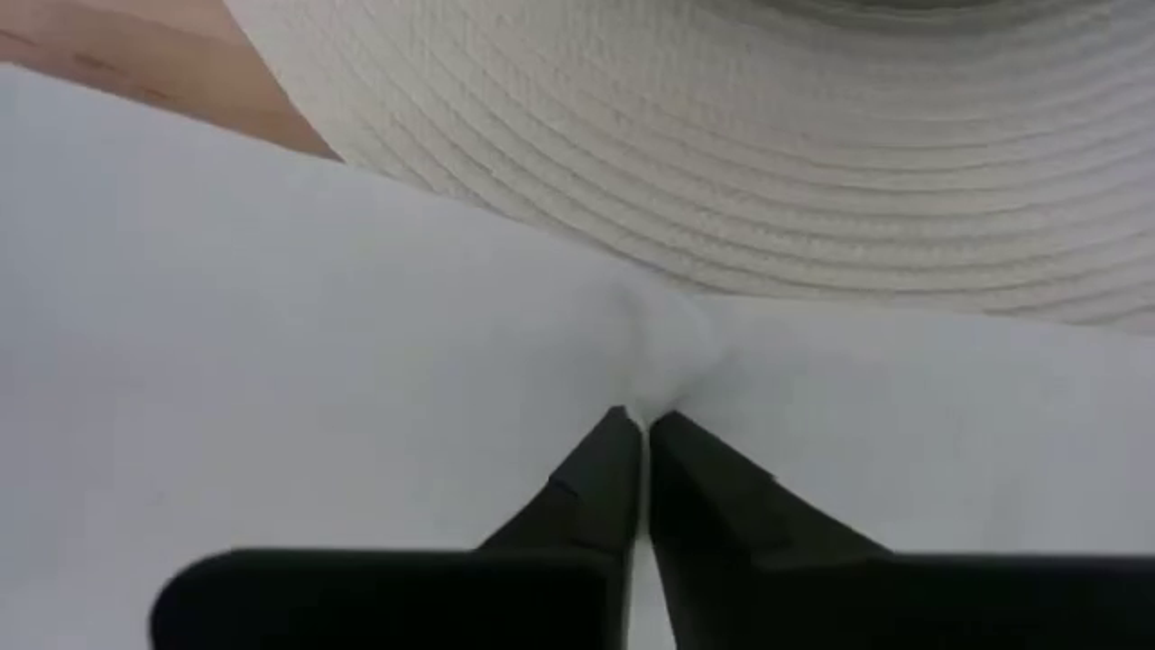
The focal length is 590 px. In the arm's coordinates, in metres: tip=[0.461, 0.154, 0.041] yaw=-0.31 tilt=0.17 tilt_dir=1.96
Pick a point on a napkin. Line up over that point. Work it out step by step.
Napkin: pixel (659, 369)
Going straight down, the gripper lands at: (641, 367)
Error right in the image ≈ 0.004 m
Error up in the image ≈ 0.000 m
Image right, in the arm's axes = (cos(yaw), sin(yaw)) = (cos(-0.31), sin(-0.31)) = (0.952, -0.305)
Image up, in the arm's axes = (-sin(yaw), cos(yaw)) = (0.305, 0.952)
Move = error right × image right + error up × image up = 0.004 × (0.952, -0.305) + 0.000 × (0.305, 0.952) = (0.004, -0.001) m
Target = tip + move = (0.461, 0.154) + (0.004, -0.001) = (0.465, 0.153) m
Length of the move = √(0.004² + (-0.001)²) = 0.004 m
Lined up to begin with (within 0.02 m)? 0.004 < 0.02, so yes
